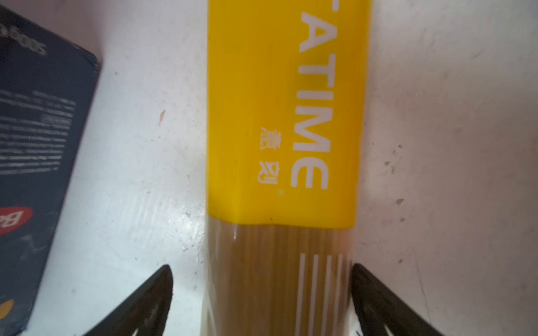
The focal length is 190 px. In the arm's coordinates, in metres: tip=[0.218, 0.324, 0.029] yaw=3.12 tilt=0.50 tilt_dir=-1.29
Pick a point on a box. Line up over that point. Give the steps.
Box: at (49, 71)
Where the gripper would land: (261, 256)
Offset right in the picture ≈ -0.109 m
Offset up in the picture ≈ 0.099 m
Picture right, in the arm's axes = (cos(yaw), sin(yaw)) = (cos(3.12), sin(3.12)) = (-1.000, 0.022)
Picture up, in the arm's axes = (-sin(yaw), cos(yaw)) = (-0.022, -1.000)
Move = offset right * picture right + offset up * picture up = -0.109 * (-1.000, 0.022) + 0.099 * (-0.022, -1.000) = (0.107, -0.101) m
New position = tip + move = (0.218, 0.324) + (0.107, -0.101) = (0.325, 0.223) m
Distance to move = sqrt(0.107^2 + (-0.101)^2) = 0.147 m
Lined up before the move (within 0.02 m)? 0.147 >= 0.02, so no
